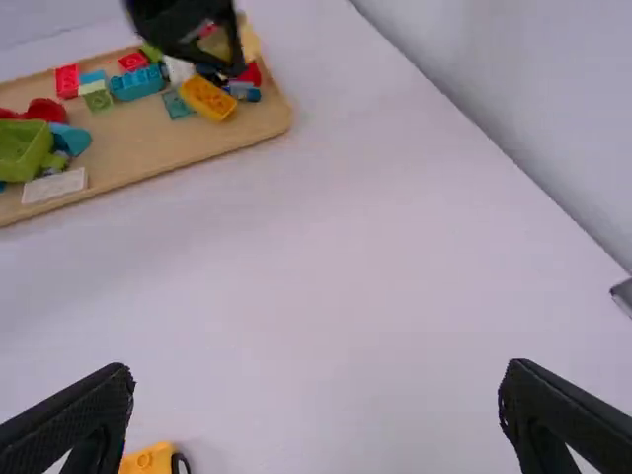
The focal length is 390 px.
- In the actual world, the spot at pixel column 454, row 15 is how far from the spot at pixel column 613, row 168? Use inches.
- 10 inches
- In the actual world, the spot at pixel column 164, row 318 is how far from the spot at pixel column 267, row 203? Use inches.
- 6 inches
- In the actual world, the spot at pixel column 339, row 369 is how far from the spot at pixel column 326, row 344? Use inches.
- 1 inch
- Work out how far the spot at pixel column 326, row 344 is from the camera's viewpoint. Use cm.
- 32 centimeters
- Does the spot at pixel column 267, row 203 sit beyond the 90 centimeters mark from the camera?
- nope
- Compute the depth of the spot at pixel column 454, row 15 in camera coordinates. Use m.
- 0.45 meters
